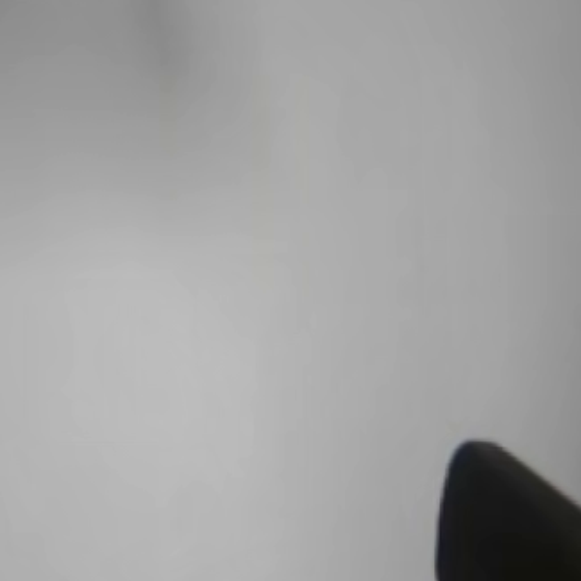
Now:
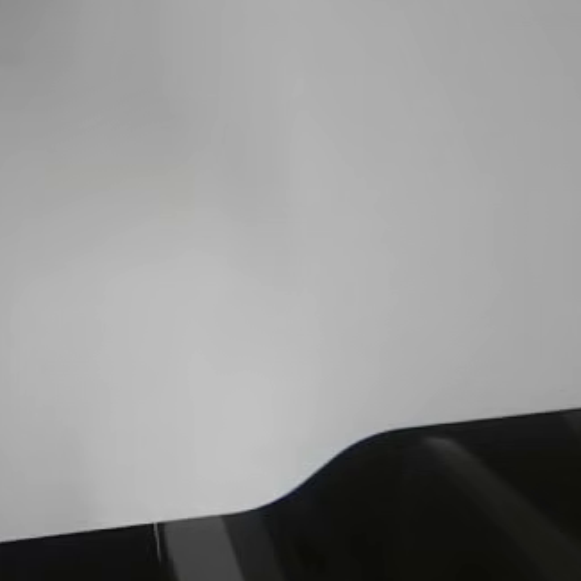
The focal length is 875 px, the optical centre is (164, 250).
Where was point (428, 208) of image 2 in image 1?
[226, 418]
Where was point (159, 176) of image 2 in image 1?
out of view
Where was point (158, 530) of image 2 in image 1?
out of view
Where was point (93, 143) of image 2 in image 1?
out of view
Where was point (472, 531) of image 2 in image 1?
on the gripper
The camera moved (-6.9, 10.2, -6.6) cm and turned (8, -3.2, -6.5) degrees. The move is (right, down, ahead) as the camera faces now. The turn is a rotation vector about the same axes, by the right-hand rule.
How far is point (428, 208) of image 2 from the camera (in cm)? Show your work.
In image 1: (226, 418)
Lens distortion: small
With the camera's turn undone = (226, 418) rotated by (-8, 3.2, 6.5) degrees = (251, 559)
Disparity in y = 559 - 208 = 351 px
Pixels from centre = 559 - 250 = 309 px
Depth = (focal length × move down - pixels from centre × move ahead) / disparity = (875 × 10.2 - 309 × (-6.6)) / 351 = (8925 - (-2039.4)) / 351 = 10964.4 / 351 = 31.2 cm
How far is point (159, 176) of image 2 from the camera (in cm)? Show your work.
In image 1: out of view, so can't triangulate
Depth by eye ≈ 32.0 cm
